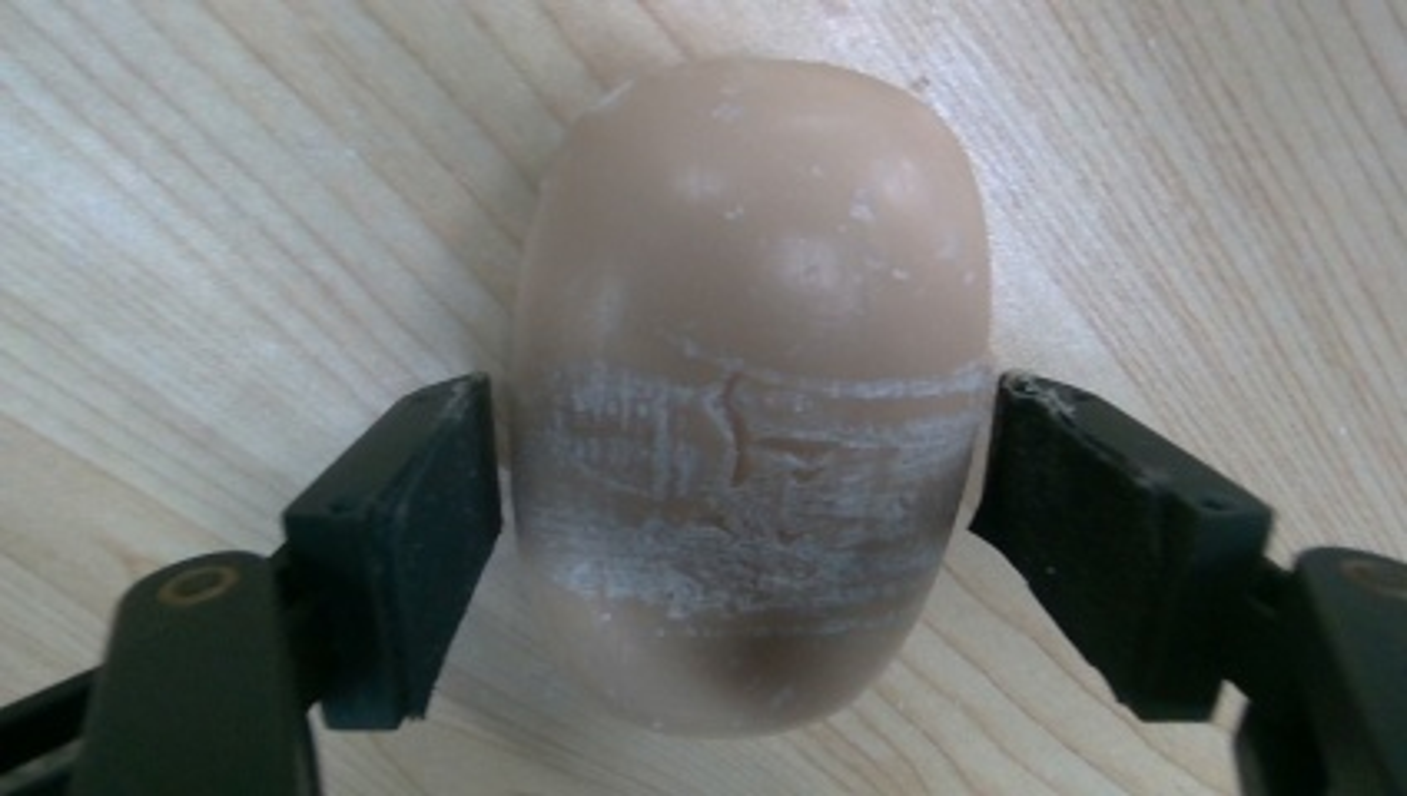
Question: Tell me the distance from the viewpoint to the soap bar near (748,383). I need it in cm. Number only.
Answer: 7.0

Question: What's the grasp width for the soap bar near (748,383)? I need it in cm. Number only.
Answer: 5.4

